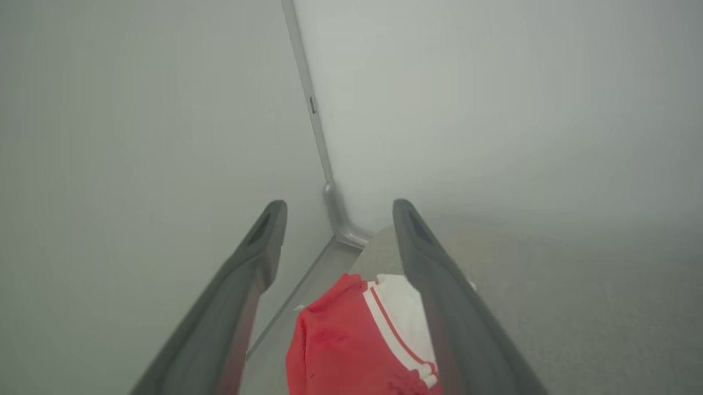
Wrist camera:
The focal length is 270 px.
I need to know which of point (626, 327) and point (161, 219) is farther from the camera.
Answer: Point (161, 219)
Tell me which of point (336, 374) and point (379, 52) sits nearer to the lens.
Answer: Point (336, 374)
How far is point (435, 260) from where the picture was taken?
Answer: Around 7.4 centimetres
What's the straight distance from point (199, 102) over to point (336, 374)?
Answer: Around 38.7 centimetres
